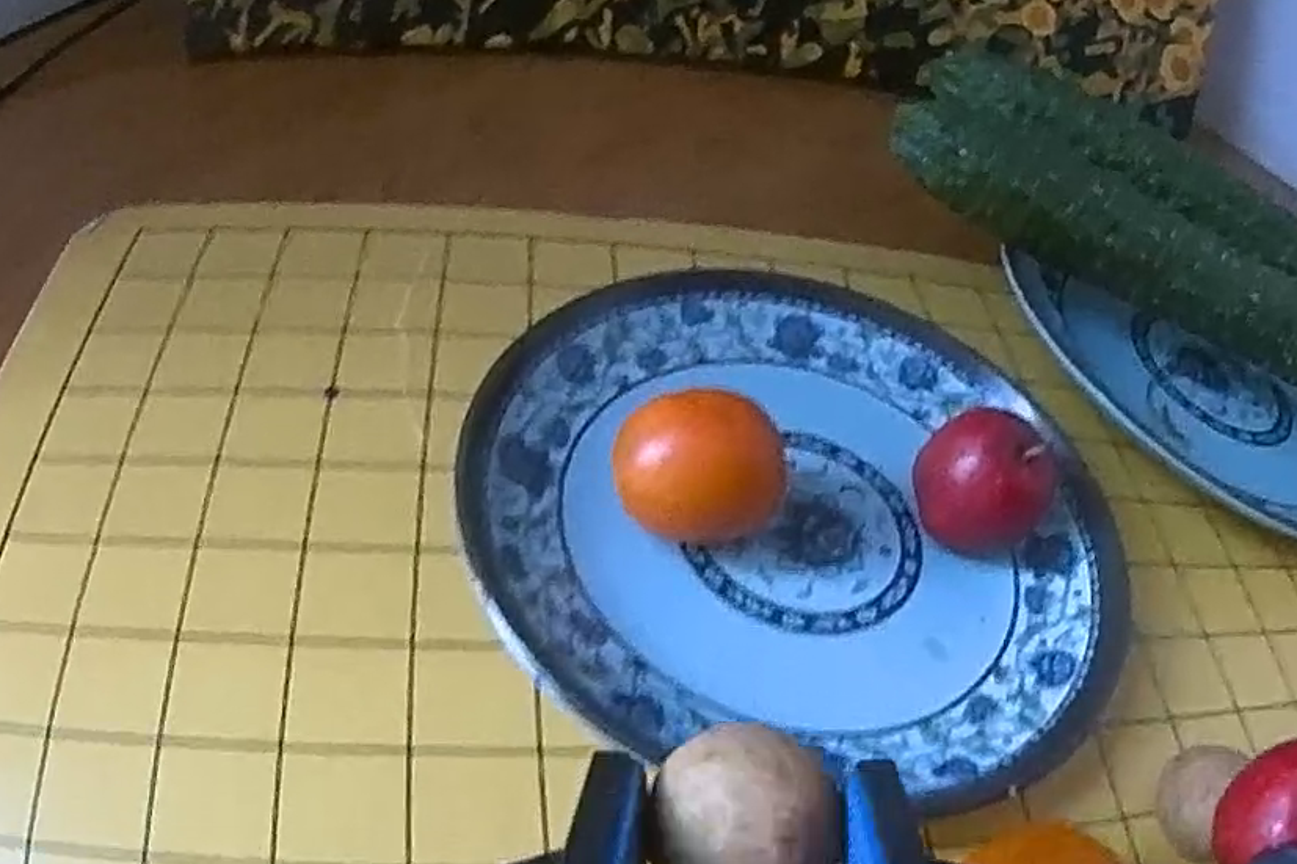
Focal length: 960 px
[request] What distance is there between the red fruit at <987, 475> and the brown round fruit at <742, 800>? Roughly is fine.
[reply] roughly 11 cm
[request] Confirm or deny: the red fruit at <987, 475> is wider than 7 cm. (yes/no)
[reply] no
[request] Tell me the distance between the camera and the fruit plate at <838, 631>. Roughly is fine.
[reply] roughly 20 cm
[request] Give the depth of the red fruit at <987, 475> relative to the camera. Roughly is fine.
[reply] roughly 20 cm
